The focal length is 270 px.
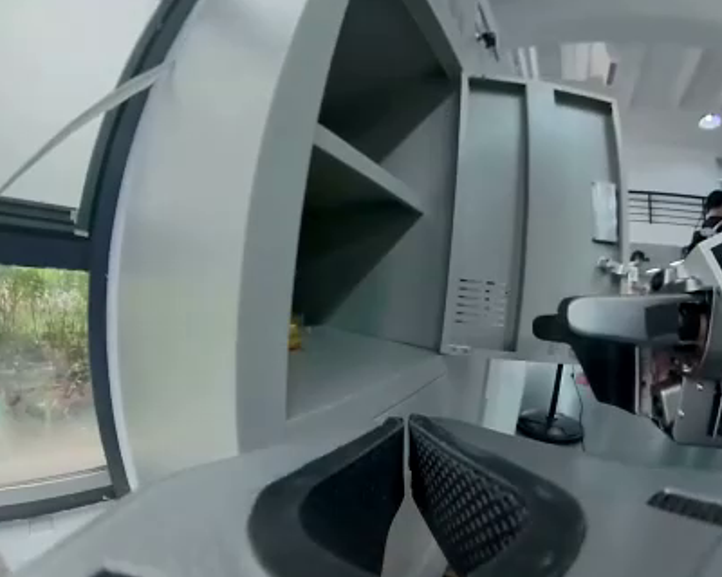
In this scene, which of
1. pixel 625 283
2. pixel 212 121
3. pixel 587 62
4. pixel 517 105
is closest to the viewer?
pixel 212 121

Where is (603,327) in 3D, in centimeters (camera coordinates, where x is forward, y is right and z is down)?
(12.6, 14.5, 2.5)

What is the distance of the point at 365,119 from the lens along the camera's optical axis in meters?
0.460

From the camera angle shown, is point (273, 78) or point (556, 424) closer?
point (273, 78)

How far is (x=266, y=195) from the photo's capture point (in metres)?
0.122

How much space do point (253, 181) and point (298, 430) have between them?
0.137 m

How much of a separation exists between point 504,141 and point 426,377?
34.1cm

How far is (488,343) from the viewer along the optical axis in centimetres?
33.3

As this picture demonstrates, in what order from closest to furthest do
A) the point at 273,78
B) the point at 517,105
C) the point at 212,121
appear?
the point at 273,78, the point at 212,121, the point at 517,105

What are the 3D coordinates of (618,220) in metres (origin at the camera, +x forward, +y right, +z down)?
(0.279, 0.359, -0.096)

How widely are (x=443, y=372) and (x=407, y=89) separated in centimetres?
46.5

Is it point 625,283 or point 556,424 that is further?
point 556,424

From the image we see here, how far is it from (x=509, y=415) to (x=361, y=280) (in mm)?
813

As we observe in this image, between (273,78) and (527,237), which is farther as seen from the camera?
(527,237)

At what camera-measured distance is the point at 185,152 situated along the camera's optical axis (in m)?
0.147

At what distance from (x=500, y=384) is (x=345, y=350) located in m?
0.747

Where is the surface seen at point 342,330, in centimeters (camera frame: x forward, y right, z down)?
(46.5, -3.3, 7.3)

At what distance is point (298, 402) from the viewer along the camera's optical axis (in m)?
0.174

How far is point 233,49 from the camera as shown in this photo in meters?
0.137

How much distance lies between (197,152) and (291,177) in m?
0.067

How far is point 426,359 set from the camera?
30.9 cm

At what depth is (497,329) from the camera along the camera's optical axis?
33.0 cm

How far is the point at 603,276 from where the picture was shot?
0.952ft
